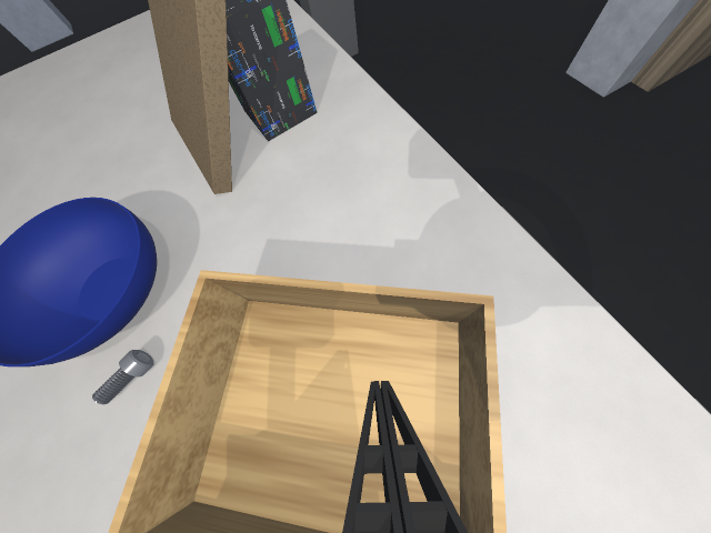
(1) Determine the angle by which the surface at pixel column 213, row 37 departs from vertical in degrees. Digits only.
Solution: 0
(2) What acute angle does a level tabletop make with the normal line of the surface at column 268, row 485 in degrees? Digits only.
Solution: 90
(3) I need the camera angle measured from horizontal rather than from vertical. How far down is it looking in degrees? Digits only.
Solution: 67
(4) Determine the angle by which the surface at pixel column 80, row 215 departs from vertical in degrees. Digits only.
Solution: 18
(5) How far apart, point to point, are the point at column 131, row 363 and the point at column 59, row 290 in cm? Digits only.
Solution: 11
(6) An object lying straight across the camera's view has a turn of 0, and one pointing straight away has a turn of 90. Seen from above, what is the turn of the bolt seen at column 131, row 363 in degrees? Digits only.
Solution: 49
